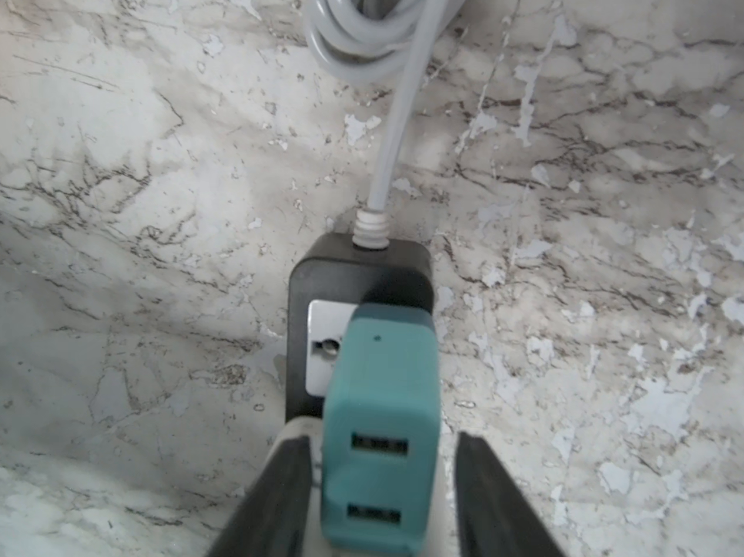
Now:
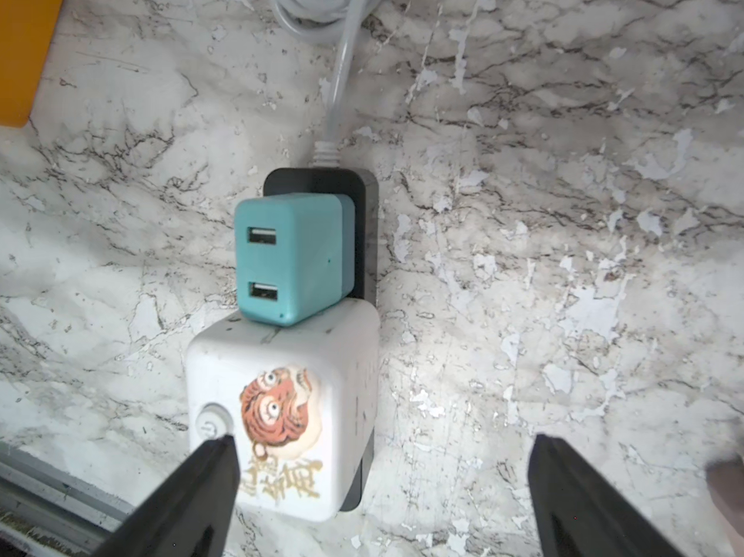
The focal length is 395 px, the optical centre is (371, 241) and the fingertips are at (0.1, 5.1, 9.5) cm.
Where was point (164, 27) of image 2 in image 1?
[137, 32]
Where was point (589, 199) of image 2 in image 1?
[669, 280]
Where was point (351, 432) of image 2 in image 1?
out of view
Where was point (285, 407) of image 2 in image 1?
out of view
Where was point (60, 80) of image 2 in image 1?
out of view
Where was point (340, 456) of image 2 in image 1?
out of view
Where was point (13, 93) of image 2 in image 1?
out of view
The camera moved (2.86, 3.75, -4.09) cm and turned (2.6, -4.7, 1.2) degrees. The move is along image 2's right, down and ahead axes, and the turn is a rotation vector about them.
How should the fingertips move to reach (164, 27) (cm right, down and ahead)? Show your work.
In image 1: (137, 32)
Lens distortion: small, but non-square pixels can throw off triangulation
Depth by eye ≈ 21.2 cm
Right of the camera ≈ -11.2 cm
Down from the camera ≈ -10.7 cm
From the fingertips = (right, down, depth) − fingertips = (-11.2, -10.7, 21.2) − (0.1, 5.1, 9.5) = (-11.3, -15.8, 11.7) cm
Between the fingers? no
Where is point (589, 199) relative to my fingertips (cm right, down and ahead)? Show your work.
In image 1: (669, 280)
Lens distortion: small
Corrected for the turn = (669, 280) rotated by (-2.6, 4.7, -1.2) degrees = (726, 294)
Shift in x = 726 − 589 = 137 px
Pixels from centre = 726 − 371 = 355 px
Depth = (focal length × move right − pixels from centre × move ahead) ÷ shift = (395 × 2.86 − 355 × (-4.09)) ÷ 137 = (1129.7 − (-1451.95)) ÷ 137 = 2581.65 ÷ 137 = 18.8 cm
Right of the camera = (x − centre x) × depth ÷ focal length = (589 − 371) × 18.8 ÷ 395 = 10.4 cm
Down from the camera = (y − centre y) × depth ÷ focal length = (199 − 241) × 18.8 ÷ 395 = -2.0 cm
From the fingertips = (right, down, depth) − fingertips = (10.4, -2.0, 18.8) − (0.1, 5.1, 9.5) = (10.3, -7.1, 9.3) cm
Between the fingers? no
